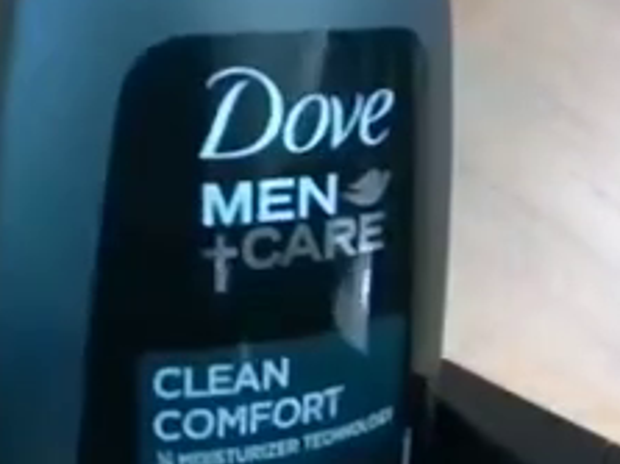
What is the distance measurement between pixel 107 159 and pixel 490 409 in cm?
4.7

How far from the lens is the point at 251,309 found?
0.231ft

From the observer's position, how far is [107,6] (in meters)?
0.064

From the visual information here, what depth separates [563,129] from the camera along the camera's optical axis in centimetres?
10.8

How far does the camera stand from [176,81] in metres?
0.065

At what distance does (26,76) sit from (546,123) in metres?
0.062

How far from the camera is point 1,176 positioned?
0.220ft

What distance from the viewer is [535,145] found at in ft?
0.356

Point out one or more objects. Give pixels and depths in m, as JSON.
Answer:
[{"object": "grey Dove bottle", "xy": [187, 154], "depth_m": 0.066}]

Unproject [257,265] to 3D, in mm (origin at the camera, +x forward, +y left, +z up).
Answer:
(70, 4, -3)

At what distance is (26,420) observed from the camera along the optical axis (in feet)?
0.229

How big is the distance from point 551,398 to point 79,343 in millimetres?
80

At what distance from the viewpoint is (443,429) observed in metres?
0.093

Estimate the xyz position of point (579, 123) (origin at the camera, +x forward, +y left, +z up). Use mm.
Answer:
(108, -28, 12)

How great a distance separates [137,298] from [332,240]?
0.016 metres
